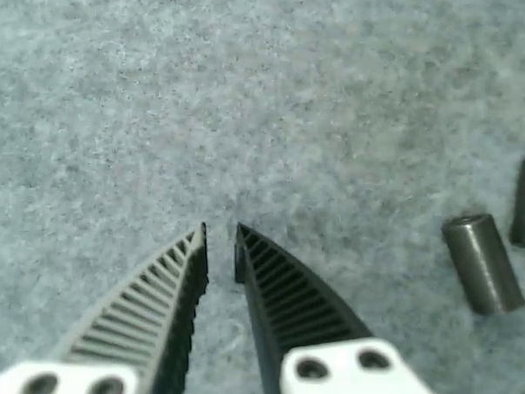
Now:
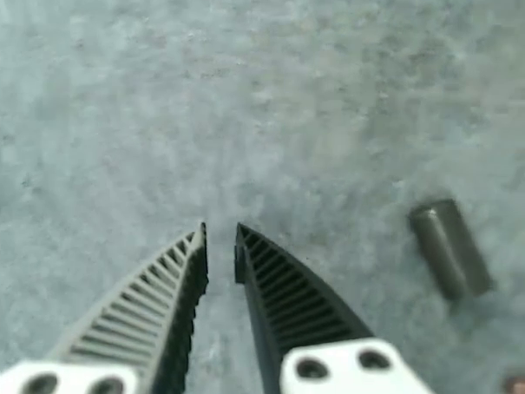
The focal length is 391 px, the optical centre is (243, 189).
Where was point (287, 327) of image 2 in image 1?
on the gripper
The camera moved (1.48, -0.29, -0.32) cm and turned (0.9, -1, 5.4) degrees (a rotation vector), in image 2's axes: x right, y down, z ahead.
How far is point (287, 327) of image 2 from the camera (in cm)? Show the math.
Match in image 1: it moves with the camera, so can't triangulate
Estimated depth ≈ 8.8 cm
